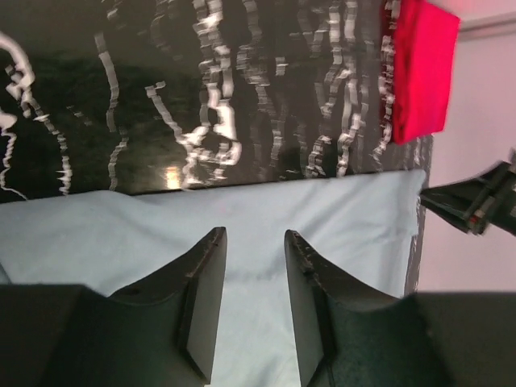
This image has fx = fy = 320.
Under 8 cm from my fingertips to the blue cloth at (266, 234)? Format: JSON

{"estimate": false}

